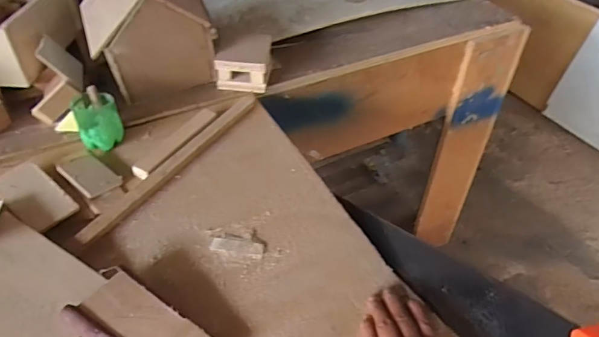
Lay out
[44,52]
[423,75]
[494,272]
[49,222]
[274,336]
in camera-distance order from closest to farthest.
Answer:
[274,336] < [49,222] < [44,52] < [423,75] < [494,272]

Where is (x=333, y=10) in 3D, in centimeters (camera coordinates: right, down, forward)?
(6.9, -32.1, 91.6)

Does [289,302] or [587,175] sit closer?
[289,302]

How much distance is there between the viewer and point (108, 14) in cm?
63.2

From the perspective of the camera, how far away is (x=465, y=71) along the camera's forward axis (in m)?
0.989

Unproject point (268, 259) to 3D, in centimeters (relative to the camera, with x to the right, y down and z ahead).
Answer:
(-3.7, 10.7, 53.2)

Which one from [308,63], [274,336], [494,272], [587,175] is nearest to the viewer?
[274,336]

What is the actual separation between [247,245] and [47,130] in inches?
14.44

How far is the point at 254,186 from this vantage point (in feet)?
2.005

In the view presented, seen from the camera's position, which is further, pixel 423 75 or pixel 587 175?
pixel 587 175

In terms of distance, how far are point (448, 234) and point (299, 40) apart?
0.839 metres

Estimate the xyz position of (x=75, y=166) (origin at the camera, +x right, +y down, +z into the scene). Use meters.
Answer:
(-0.300, -0.002, 0.604)

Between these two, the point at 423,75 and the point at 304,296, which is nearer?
the point at 304,296

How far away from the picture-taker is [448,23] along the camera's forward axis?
0.942 m

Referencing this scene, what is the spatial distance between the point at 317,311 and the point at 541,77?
190.6 cm

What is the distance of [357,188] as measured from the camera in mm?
1708

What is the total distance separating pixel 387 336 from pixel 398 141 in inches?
57.42

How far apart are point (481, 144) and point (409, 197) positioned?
0.450m

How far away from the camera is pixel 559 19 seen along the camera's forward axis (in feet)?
6.097

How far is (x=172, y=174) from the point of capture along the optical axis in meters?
0.613

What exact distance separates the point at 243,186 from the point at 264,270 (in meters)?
0.134

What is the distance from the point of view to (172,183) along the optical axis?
608 millimetres

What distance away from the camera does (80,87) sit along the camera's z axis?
2.118 feet
